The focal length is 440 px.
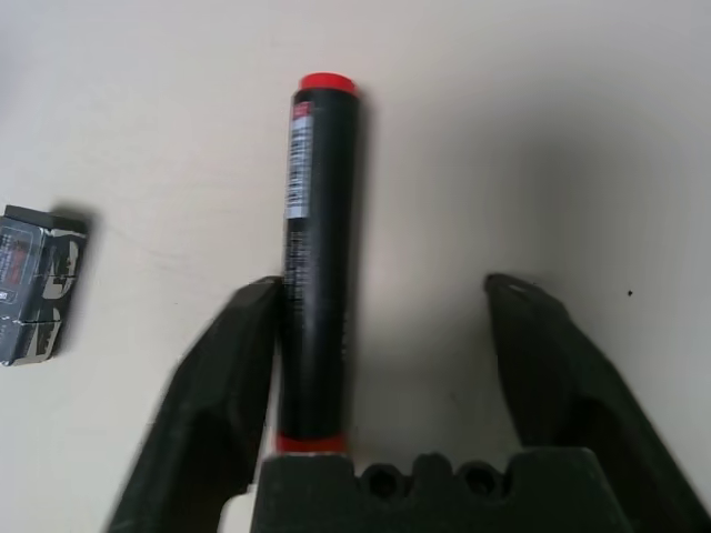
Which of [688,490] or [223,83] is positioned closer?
[688,490]

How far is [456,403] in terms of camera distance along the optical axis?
0.385 feet

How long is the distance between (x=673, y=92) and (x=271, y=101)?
0.351ft

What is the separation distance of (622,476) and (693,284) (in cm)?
6.6

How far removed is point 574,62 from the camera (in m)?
0.12

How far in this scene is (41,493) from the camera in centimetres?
12.5

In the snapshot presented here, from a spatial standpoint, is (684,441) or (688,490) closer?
(688,490)

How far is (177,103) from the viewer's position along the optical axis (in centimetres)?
12.6

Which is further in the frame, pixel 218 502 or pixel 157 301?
pixel 157 301

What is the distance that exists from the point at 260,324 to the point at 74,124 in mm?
90

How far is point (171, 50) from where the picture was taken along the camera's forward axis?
0.415 feet

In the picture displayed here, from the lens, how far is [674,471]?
65 mm

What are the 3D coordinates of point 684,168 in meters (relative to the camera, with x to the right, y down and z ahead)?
(0.087, -0.025, 0.111)

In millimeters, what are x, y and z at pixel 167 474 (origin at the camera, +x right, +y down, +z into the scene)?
(-26, 31, 63)

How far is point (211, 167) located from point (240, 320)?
0.175ft

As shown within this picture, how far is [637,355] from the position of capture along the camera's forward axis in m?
0.11

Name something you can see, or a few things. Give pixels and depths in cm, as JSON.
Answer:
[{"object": "red marker", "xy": [317, 268], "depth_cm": 11.3}]

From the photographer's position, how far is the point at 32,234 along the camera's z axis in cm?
11.8
